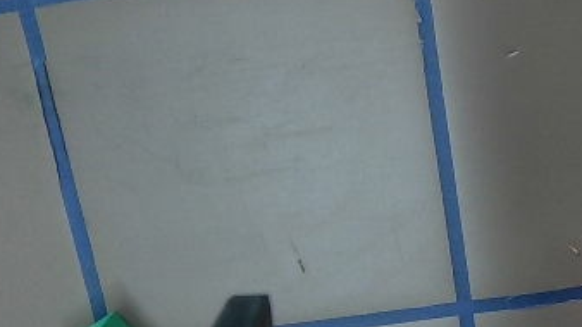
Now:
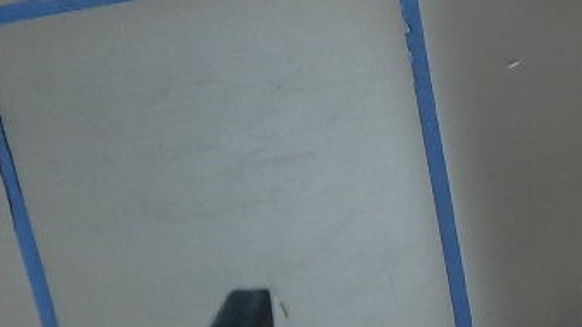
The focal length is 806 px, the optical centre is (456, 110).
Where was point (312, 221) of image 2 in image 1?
[329, 187]
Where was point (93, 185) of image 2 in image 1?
[133, 150]
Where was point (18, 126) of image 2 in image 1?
[66, 95]
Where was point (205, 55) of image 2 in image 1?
[238, 37]
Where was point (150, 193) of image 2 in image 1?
[184, 159]
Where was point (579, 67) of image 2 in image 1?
[572, 58]
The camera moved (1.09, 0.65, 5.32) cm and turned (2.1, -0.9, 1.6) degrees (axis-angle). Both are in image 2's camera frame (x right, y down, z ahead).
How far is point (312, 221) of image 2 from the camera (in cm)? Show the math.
In image 1: (329, 187)
Lens distortion: small
Without the rotation = (329, 187) rotated by (-2.1, 0.9, -1.6) degrees = (344, 220)
Disparity in x = 344 - 312 = 32 px
Pixels from centre = 344 - 456 = -112 px
Depth = (focal length · move right - pixels from centre · move ahead) / disparity = (806 · 1.09 - (-112) · 5.32) / 32 = (878.54 - (-595.84)) / 32 = 1474.38 / 32 = 46.1 cm
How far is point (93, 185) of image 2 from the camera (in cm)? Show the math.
In image 1: (133, 150)
Lens distortion: small
Without the rotation = (133, 150) rotated by (-2.1, 0.9, -1.6) degrees = (148, 188)
Disparity in x = 148 - 93 = 55 px
Pixels from centre = 148 - 456 = -308 px
Depth = (focal length · move right - pixels from centre · move ahead) / disparity = (806 · 1.09 - (-308) · 5.32) / 55 = (878.54 - (-1638.56)) / 55 = 2517.1 / 55 = 45.8 cm
